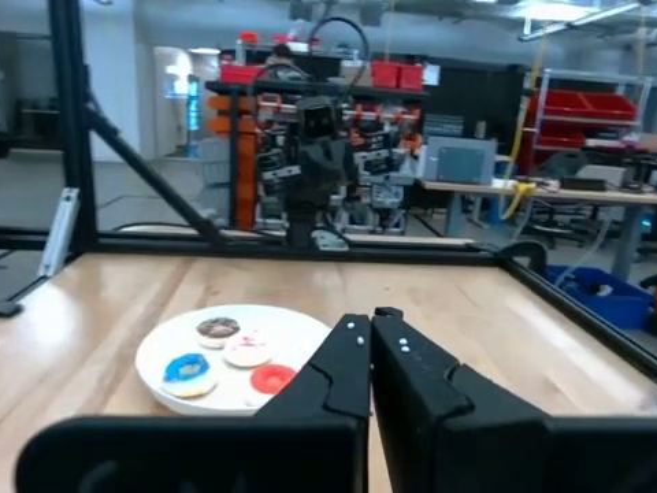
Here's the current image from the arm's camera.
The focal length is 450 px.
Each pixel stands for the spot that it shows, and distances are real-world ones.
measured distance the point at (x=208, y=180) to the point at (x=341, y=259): 2.08 metres
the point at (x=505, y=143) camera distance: 3.64 metres
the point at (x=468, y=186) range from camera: 2.25 metres
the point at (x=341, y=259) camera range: 0.77 metres
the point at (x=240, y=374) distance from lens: 0.40 metres
